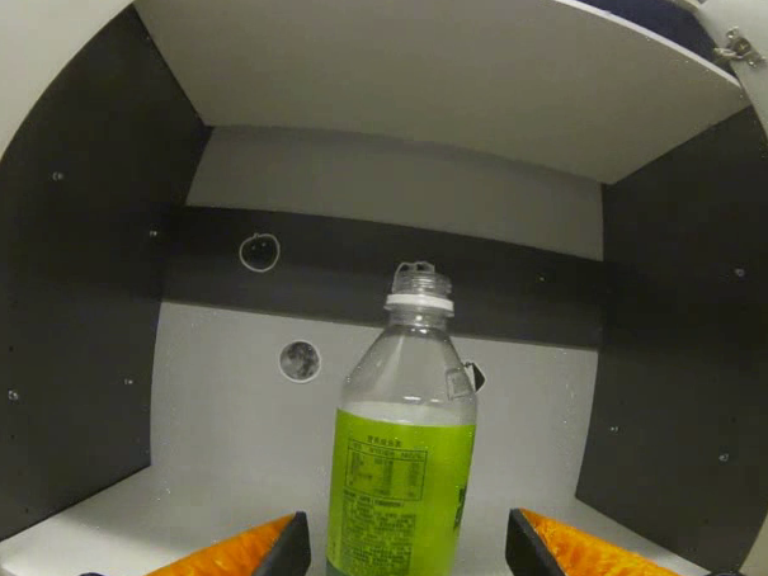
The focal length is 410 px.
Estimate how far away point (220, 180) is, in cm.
34.8
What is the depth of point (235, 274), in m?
0.351
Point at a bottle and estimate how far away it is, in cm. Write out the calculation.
Pixel: (405, 418)
Endpoints: (334, 450), (469, 465)
Size in the image = sqrt((469 - 334)**2 + (465 - 450)**2) = 136 px
Real size ~ 5.0 cm
Distance = focal length * real size / size in the image = 410 * 5.0 / 136 = 15.1 cm
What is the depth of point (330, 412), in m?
0.369
